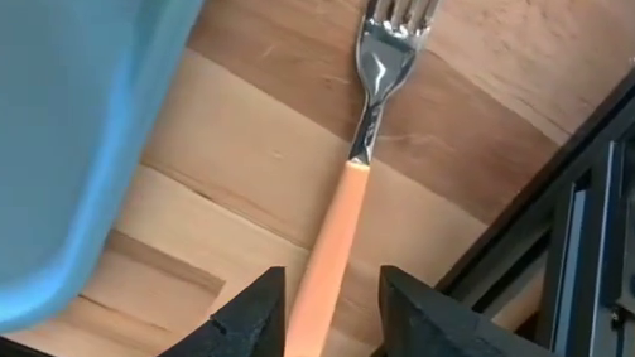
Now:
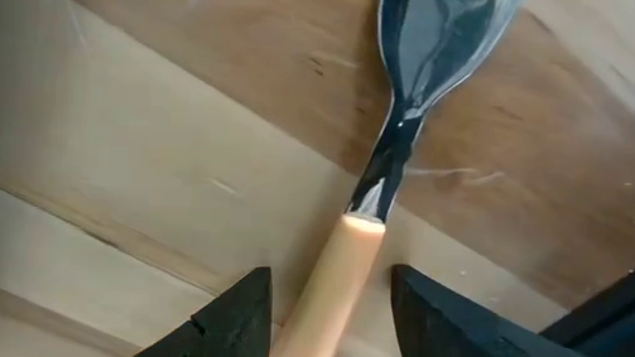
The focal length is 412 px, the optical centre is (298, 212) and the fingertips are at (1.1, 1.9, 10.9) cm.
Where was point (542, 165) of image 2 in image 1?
[452, 130]
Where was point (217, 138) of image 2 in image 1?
[275, 126]
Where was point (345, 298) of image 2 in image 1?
[350, 224]
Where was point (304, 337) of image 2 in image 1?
[323, 263]
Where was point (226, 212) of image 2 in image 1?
[278, 171]
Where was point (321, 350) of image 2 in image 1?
[335, 272]
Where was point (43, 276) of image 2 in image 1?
[163, 226]
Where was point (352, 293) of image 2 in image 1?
[354, 216]
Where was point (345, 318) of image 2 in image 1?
[350, 239]
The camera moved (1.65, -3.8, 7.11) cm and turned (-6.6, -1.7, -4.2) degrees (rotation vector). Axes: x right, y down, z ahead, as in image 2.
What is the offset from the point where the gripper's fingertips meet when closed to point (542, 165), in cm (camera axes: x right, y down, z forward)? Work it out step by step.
Match in image 1: (452, 130)
Lens distortion: small
Corrected for the turn = (452, 130) rotated by (6.6, 1.7, 4.2) degrees = (478, 91)
Parallax in y = 91 − 165 = -74 px
Pixels from centre = 91 − 212 = -121 px
Depth = (focal length × move down − pixels from centre × move ahead) / parallax = (412 × (-3.8) − (-121) × 7.11) / (-74) = (-1565.6 − (-860.31)) / (-74) = -705.29 / (-74) = 9.5 cm
Right of the camera = (x − centre x) × depth / focal length = (542 − 298) × 9.5 / 412 = 5.6 cm
Down from the camera = (y − centre y) × depth / focal length = (165 − 212) × 9.5 / 412 = -1.1 cm
Offset = (right, down, depth) − fingertips = (5.6, -1.1, 9.5) − (1.1, 1.9, 10.9) = (4.5, -3.0, -1.4) cm
Between the fingers? no
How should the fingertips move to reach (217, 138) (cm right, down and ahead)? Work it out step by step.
Match in image 1: (275, 126)
Lens distortion: small
Corrected for the turn = (275, 126) rotated by (6.6, 1.7, 4.2) degrees = (295, 74)
Parallax in x = 295 − 217 = 78 px
Pixels from centre = 295 − 298 = -3 px
Depth = (focal length × move right − pixels from centre × move ahead) / parallax = (412 × 1.65 − (-3) × 7.11) / 78 = (679.8 − (-21.33)) / 78 = 701.13 / 78 = 9.0 cm
Right of the camera = (x − centre x) × depth / focal length = (217 − 298) × 9.0 / 412 = -1.8 cm
Down from the camera = (y − centre y) × depth / focal length = (138 − 212) × 9.0 / 412 = -1.6 cm
Offset = (right, down, depth) − fingertips = (-1.8, -1.6, 9.0) − (1.1, 1.9, 10.9) = (-2.9, -3.5, -1.9) cm
Between the fingers? no
